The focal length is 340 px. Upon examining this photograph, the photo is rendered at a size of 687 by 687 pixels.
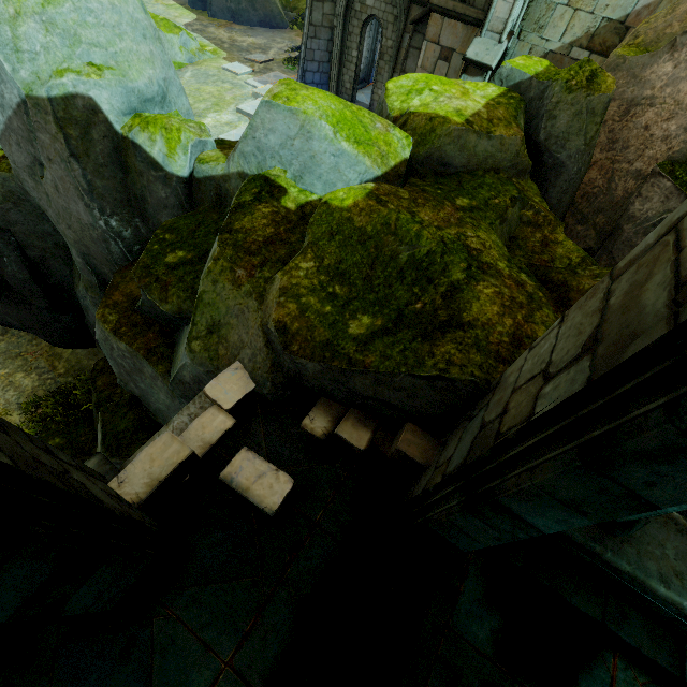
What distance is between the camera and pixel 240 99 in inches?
557

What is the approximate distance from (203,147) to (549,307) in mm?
5418

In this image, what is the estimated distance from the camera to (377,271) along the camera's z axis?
3709mm

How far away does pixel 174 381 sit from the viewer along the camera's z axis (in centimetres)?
454

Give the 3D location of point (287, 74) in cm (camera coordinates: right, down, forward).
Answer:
(-269, -1283, 1639)

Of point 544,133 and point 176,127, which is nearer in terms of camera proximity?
point 176,127

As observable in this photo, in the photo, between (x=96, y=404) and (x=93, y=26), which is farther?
(x=96, y=404)

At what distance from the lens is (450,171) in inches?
219

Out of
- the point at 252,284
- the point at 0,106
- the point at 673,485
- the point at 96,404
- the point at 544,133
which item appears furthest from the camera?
the point at 96,404

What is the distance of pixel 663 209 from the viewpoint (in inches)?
237

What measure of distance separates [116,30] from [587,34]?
10.0 meters

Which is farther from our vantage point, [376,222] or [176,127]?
[176,127]

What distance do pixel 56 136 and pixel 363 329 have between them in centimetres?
488

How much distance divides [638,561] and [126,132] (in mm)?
7395

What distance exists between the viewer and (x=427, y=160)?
5418 mm

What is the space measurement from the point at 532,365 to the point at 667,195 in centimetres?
657

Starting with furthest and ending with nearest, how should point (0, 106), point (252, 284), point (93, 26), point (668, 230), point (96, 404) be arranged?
1. point (96, 404)
2. point (0, 106)
3. point (93, 26)
4. point (252, 284)
5. point (668, 230)

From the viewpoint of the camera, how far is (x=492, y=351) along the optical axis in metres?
2.93

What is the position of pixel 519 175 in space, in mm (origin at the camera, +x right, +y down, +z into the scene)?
(3024, -2894, 5918)

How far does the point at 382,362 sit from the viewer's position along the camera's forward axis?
307 centimetres

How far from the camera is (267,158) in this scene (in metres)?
4.71

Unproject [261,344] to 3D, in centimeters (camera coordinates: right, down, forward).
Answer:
(-86, 1, 360)

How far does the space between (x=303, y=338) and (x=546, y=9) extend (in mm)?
10766
